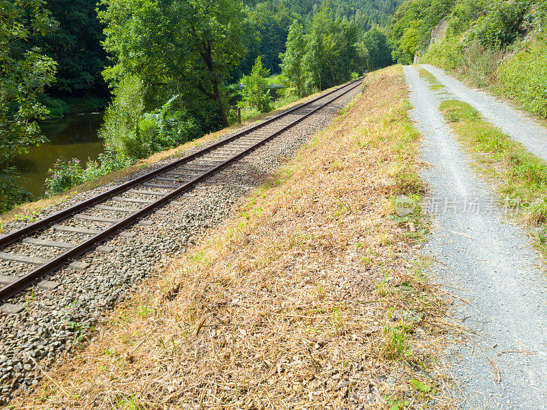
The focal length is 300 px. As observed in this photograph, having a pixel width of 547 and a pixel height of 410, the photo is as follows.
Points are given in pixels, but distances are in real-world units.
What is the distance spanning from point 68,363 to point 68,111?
1676 inches

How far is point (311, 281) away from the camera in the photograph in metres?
3.72

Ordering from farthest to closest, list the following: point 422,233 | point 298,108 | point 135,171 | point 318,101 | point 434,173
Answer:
point 318,101 > point 298,108 > point 135,171 > point 434,173 > point 422,233

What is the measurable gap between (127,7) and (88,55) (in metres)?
32.4

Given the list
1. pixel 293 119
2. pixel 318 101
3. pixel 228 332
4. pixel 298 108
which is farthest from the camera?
pixel 318 101

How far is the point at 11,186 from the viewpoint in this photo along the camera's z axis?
10.6 meters

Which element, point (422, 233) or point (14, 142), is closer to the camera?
point (422, 233)

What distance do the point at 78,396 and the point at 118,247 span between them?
3065mm

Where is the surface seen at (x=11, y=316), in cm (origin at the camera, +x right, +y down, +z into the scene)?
(-366, 156, 414)

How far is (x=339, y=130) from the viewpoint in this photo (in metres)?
12.2

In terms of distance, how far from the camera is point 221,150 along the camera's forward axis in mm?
11695

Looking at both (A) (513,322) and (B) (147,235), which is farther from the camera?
(B) (147,235)

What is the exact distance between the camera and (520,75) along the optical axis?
1129cm

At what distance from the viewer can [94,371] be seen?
3.44 metres

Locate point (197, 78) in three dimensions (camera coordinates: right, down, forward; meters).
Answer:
(-5.15, -8.52, 20.05)

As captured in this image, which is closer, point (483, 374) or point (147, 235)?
point (483, 374)

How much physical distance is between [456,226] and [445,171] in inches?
88.0

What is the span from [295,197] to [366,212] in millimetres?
1971

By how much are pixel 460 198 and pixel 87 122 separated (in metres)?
37.8

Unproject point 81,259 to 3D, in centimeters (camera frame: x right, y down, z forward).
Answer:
(-344, 98, 533)

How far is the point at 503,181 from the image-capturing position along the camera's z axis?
5.24 meters

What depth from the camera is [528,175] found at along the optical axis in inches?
195

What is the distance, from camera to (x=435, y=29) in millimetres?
55312
